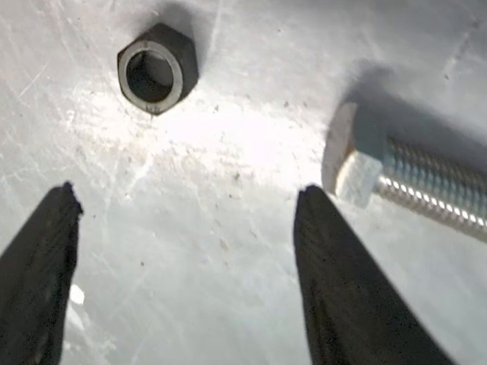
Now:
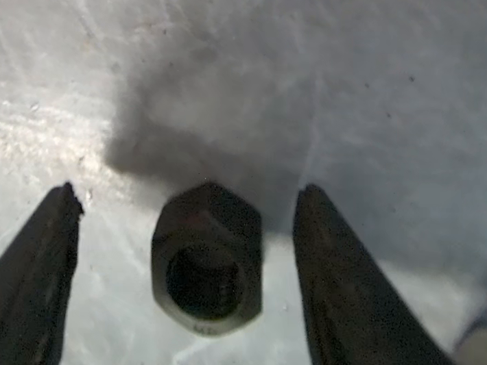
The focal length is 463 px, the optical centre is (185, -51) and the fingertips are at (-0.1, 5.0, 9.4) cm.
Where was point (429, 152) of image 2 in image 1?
out of view
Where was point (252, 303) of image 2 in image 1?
[182, 91]
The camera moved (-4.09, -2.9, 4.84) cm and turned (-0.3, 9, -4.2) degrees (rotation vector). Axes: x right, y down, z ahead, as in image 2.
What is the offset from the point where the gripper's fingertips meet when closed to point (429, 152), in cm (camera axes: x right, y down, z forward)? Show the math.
In image 1: out of view, so can't triangulate
Depth: about 9.9 cm
Right of the camera: about 5.2 cm
Down from the camera: about 4.1 cm
From the fingertips = (right, down, depth) - fingertips = (5.2, 4.1, 9.9) - (-0.1, 5.0, 9.4) = (5.3, -0.9, 0.5) cm
Would the fingertips close on that exact spot? no
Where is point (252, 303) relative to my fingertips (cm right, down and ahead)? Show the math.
In image 1: (182, 91)
Lens distortion: small
Without the rotation = (182, 91) rotated by (0.3, -9, 4.2) degrees = (98, 87)
Shift in y = 87 - 303 = -216 px
Pixels from centre = 87 - (-51) = 138 px
Depth = (focal length * move down - pixels from centre * move ahead) / shift = (463 * (-2.9) - 138 * 4.84) / (-216) = (-1342.7 - 667.92) / (-216) = -2010.62 / (-216) = 9.3 cm
Right of the camera: about 1.3 cm
Down from the camera: about 6.7 cm
From the fingertips = (right, down, depth) - fingertips = (1.3, 6.7, 9.3) - (-0.1, 5.0, 9.4) = (1.4, 1.7, -0.1) cm
Would the fingertips close on that exact spot? maybe
